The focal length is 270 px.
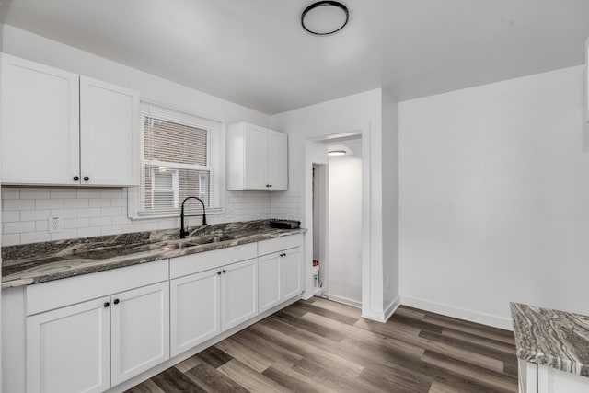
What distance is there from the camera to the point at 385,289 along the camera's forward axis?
3.12 meters

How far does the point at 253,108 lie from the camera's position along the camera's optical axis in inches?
149

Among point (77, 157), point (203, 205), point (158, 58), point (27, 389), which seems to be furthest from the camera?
point (203, 205)

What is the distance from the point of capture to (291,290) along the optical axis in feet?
11.3

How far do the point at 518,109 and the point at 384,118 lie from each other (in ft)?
4.35

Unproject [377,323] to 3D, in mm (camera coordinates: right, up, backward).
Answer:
(924, -1408, -3035)

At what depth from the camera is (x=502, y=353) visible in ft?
8.00

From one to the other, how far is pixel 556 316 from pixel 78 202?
310 cm

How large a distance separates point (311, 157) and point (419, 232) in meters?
1.70

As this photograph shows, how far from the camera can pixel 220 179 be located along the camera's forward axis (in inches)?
133

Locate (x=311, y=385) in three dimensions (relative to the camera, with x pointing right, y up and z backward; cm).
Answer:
(13, -142, -206)

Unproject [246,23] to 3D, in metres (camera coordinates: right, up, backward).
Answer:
(-0.34, 1.22, -1.92)

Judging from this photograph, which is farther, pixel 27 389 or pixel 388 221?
pixel 388 221

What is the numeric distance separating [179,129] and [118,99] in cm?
83

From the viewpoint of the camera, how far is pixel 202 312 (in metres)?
2.40

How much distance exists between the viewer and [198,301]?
237 centimetres

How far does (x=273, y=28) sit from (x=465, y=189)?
2.65m

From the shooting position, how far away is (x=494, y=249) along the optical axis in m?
2.96

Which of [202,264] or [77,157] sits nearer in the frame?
[77,157]

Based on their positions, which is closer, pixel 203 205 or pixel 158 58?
pixel 158 58

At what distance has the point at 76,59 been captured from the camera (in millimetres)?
2234

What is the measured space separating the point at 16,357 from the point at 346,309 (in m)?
2.92

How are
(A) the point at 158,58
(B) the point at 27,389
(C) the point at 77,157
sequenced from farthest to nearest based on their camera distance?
1. (A) the point at 158,58
2. (C) the point at 77,157
3. (B) the point at 27,389
